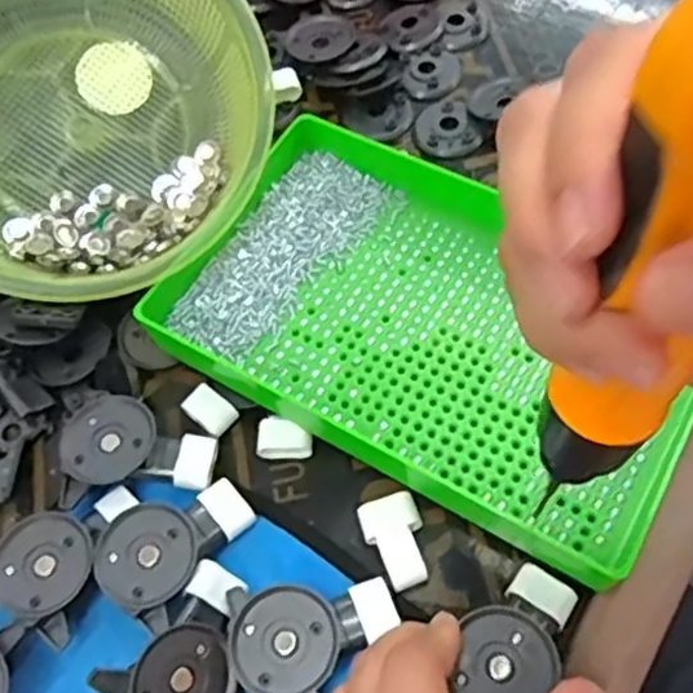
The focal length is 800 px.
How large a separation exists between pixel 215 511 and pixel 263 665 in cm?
7.1

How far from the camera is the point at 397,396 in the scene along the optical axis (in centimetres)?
37.5

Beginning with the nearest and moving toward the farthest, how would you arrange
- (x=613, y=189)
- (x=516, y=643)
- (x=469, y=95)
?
1. (x=613, y=189)
2. (x=516, y=643)
3. (x=469, y=95)

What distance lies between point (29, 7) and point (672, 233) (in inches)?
16.02

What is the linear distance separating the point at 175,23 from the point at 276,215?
0.117m

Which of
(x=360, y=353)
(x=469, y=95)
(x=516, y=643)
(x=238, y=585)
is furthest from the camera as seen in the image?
(x=469, y=95)

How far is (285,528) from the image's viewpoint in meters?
0.361

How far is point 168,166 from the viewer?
44.1 cm

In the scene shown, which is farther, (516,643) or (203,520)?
(203,520)

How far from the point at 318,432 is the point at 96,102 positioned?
0.725ft

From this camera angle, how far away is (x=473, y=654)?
0.306 meters

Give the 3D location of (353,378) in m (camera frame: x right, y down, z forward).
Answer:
(0.003, 0.015, 0.381)

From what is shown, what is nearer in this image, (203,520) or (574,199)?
(574,199)

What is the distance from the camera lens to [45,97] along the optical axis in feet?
1.425

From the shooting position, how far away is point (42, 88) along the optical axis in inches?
17.07

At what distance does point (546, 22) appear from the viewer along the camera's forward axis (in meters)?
0.497

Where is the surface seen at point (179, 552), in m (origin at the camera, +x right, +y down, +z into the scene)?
(-0.070, 0.087, 0.340)

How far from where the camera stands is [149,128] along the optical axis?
0.443 m

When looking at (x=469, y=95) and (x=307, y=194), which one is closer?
(x=307, y=194)

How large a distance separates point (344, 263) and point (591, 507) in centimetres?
17.0

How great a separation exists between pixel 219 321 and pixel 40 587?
14.3cm

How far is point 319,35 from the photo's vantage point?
0.498 meters

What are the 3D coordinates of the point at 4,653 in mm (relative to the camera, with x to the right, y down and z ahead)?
(-141, 127, 335)
